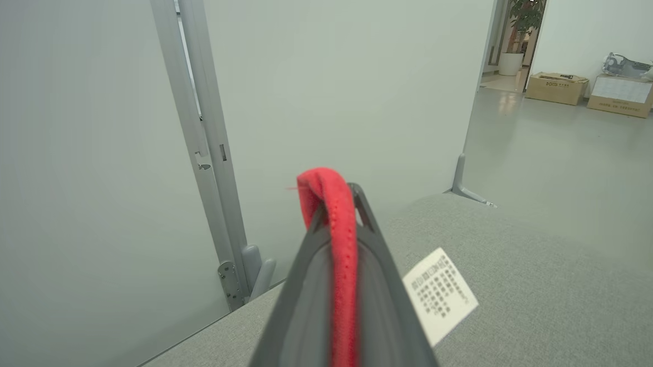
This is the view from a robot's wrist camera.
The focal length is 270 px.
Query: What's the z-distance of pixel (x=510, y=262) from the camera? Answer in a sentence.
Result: The z-distance from the camera to pixel (x=510, y=262) is 15.0 in.
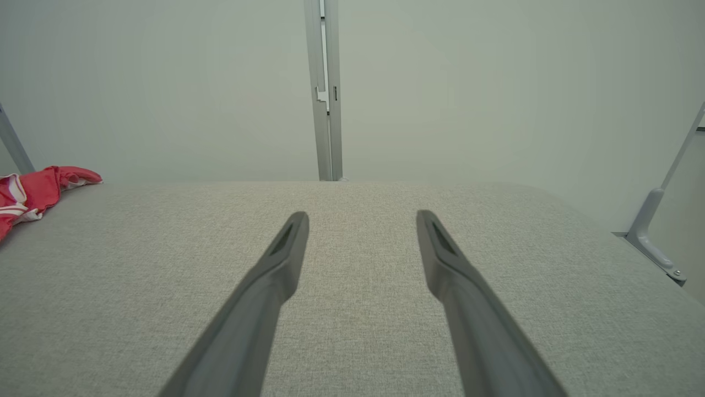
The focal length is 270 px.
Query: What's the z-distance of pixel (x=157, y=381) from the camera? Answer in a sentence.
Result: The z-distance from the camera to pixel (x=157, y=381) is 7.7 in.
